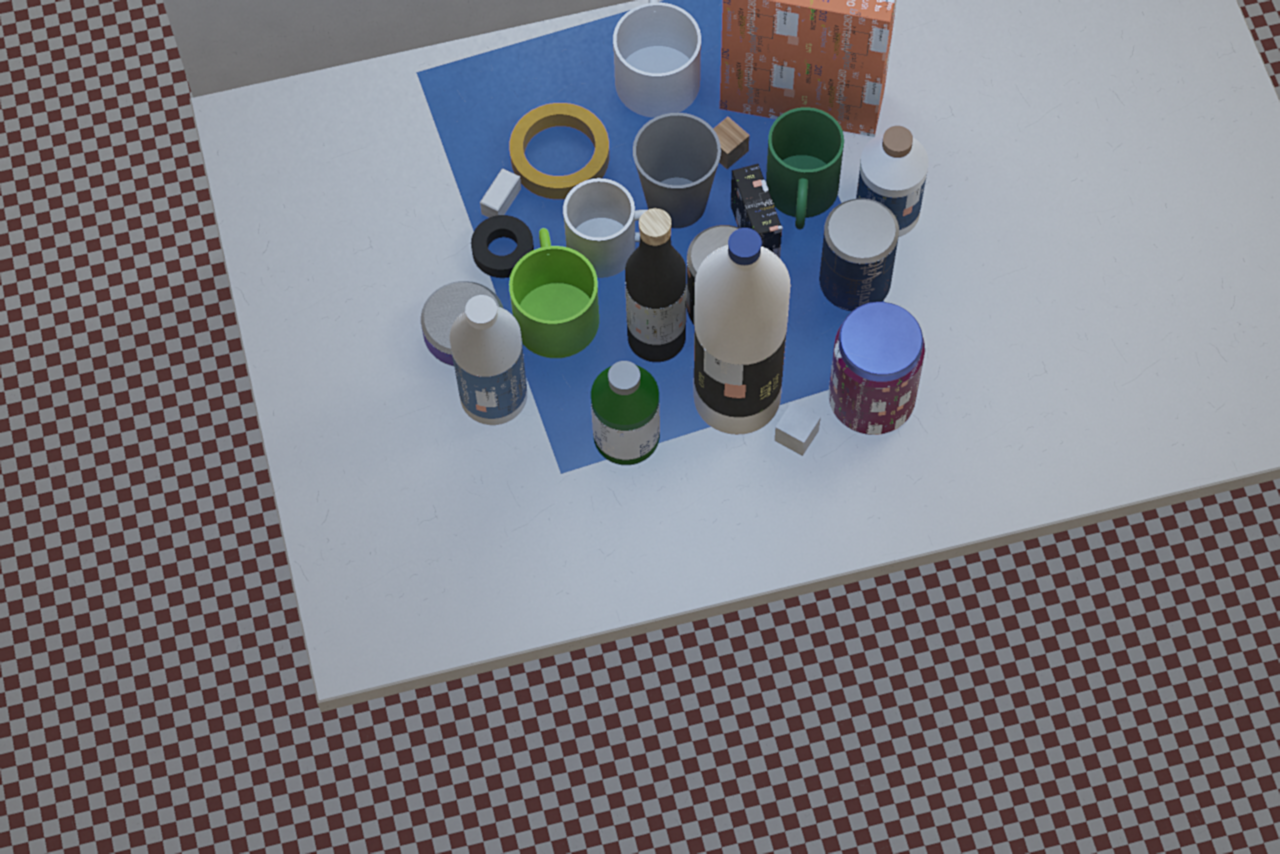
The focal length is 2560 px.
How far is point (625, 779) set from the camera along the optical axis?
310.0cm

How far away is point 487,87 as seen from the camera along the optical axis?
2.736 m

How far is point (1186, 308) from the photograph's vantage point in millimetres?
2611

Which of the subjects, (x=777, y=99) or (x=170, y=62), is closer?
(x=777, y=99)

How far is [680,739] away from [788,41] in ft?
3.107

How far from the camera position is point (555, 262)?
2588 mm

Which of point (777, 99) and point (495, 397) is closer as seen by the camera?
point (495, 397)

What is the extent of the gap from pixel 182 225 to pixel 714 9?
0.980 m

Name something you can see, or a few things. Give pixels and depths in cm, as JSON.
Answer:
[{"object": "block", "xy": [500, 194], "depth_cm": 264.8}, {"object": "bottle", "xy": [488, 362], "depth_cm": 244.6}]

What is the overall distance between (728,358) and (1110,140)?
1.829 feet

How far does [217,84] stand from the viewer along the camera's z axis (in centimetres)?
303.8

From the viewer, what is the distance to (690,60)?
265.2 cm

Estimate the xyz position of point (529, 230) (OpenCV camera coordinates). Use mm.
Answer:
(-114, -203, 2638)

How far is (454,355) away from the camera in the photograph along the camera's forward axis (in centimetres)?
246.2

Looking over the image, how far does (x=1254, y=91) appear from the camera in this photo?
8.930ft

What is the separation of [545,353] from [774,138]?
0.324 metres

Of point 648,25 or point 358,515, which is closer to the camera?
point 358,515

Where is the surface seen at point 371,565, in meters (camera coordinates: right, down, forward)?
(-0.262, 0.135, 2.501)
